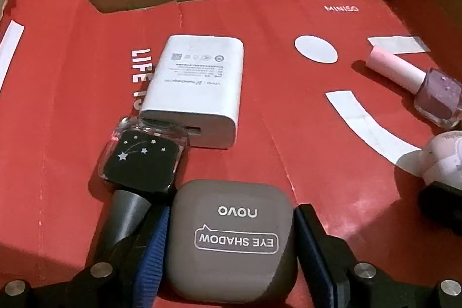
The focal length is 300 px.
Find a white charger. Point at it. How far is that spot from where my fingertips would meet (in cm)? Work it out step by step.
Where the fingertips would meet: pixel (230, 213), depth ≈ 13.1 cm
White charger: pixel (196, 89), depth ≈ 13.6 cm
Forward = object depth - fingertip depth = 13.6 - 13.1 = 0.5 cm
Right of the fingertips ≈ -1.5 cm
Down from the fingertips ≈ -5.6 cm
Straight-line distance = sqrt(forward^2 + right^2 + down^2) = sqrt(0.5^2 + (-1.5)^2 + (-5.6)^2) = 5.8 cm
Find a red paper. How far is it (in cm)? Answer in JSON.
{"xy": [47, 209], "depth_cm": 11.0}
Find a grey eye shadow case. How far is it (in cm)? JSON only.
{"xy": [231, 241], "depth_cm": 10.2}
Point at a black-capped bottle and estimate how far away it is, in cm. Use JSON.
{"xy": [140, 165], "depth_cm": 11.8}
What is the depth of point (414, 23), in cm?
23.8
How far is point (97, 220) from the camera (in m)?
0.12
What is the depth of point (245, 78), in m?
0.18
